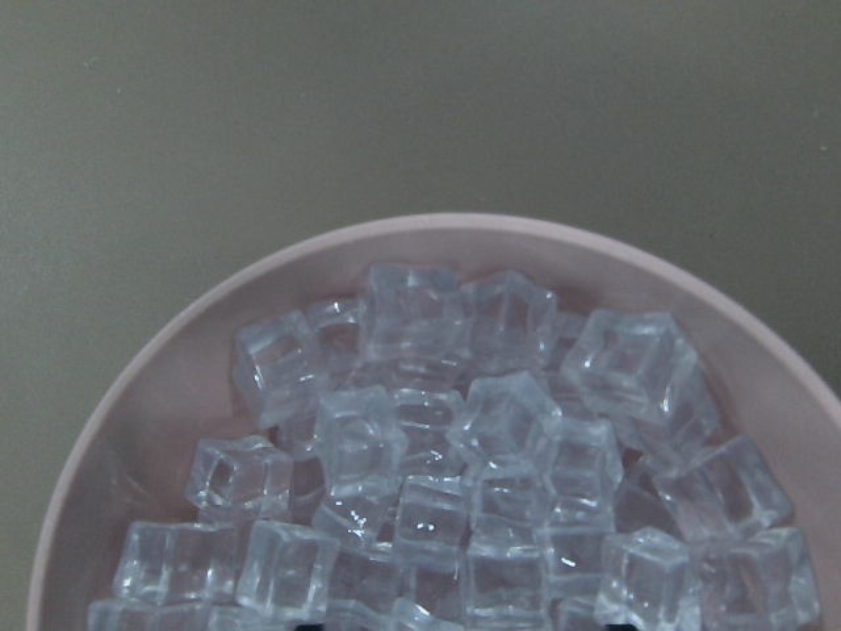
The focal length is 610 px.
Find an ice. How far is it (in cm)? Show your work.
Pixel: (171, 561)
Edges: (120, 562), (236, 565)
Size in pixels = sqrt((236 - 120)**2 + (565 - 562)**2) = 116 px
True size ~ 3.0 cm
Depth = focal length * true size / size in pixels = 610 * 3.0 / 116 = 15.8 cm
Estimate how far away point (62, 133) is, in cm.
25.9
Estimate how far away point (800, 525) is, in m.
0.155
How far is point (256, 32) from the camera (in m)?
0.252
